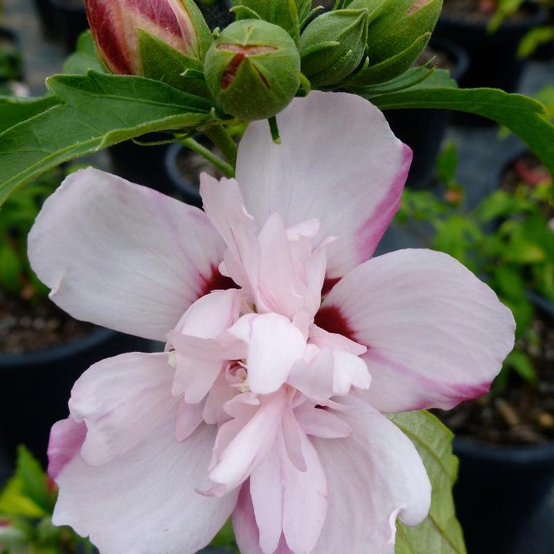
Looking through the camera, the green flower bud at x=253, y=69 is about twenty centimetres away.
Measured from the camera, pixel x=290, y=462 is twenty-one centimetres away.
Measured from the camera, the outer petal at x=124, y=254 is twenty-one centimetres away.
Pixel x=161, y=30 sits twenty-one centimetres from the camera.
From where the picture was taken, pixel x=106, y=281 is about twenty-one centimetres away.
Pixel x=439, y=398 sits twenty-one centimetres from the camera.
